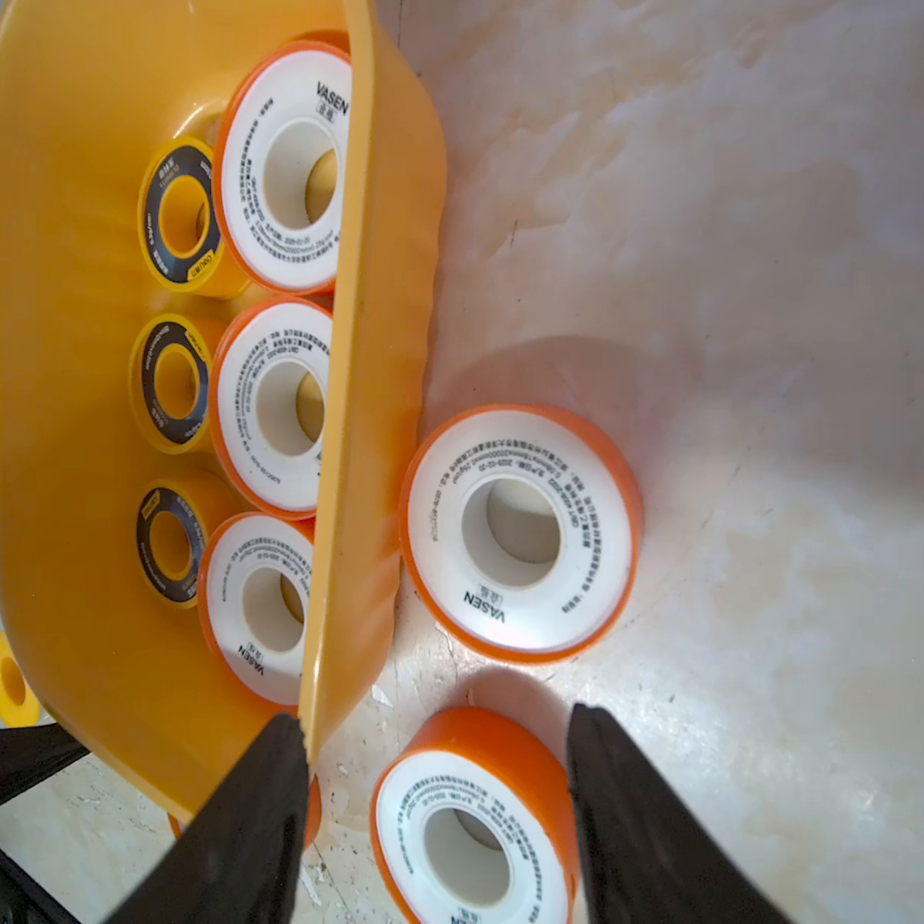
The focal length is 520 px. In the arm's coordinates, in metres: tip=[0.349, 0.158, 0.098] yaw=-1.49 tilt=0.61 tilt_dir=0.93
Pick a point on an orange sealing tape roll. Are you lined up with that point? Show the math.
Orange sealing tape roll: pixel (272, 357)
Going straight down, the gripper lands at: (542, 622)
Gap right in the picture ≈ -0.100 m
Gap up in the picture ≈ 0.074 m
Picture right, in the arm's axes = (cos(yaw), sin(yaw)) = (cos(-1.49), sin(-1.49)) = (0.081, -0.997)
Picture up, in the arm's axes = (-sin(yaw), cos(yaw)) = (0.997, 0.081)
Move = gap right * picture right + gap up * picture up = -0.100 * (0.081, -0.997) + 0.074 * (0.997, 0.081) = (0.066, 0.106) m
Goal = tip + move = (0.349, 0.158) + (0.066, 0.106) = (0.415, 0.264) m
Length of the move = sqrt(0.066^2 + 0.106^2) = 0.125 m
Lined up (within 0.02 m)? 0.125 >= 0.02, so no
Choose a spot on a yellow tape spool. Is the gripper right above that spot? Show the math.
Yellow tape spool: pixel (180, 232)
Going straight down, the gripper lands at: (542, 622)
Gap right in the picture ≈ -0.158 m
Gap up in the picture ≈ 0.125 m
Picture right, in the arm's axes = (cos(yaw), sin(yaw)) = (cos(-1.49), sin(-1.49)) = (0.081, -0.997)
Picture up, in the arm's axes = (-sin(yaw), cos(yaw)) = (0.997, 0.081)
Move = gap right * picture right + gap up * picture up = -0.158 * (0.081, -0.997) + 0.125 * (0.997, 0.081) = (0.112, 0.168) m
Goal = tip + move = (0.349, 0.158) + (0.112, 0.168) = (0.461, 0.326) m
Length of the move = sqrt(0.112^2 + 0.168^2) = 0.202 m
Lined up (within 0.02 m)? 0.202 >= 0.02, so no
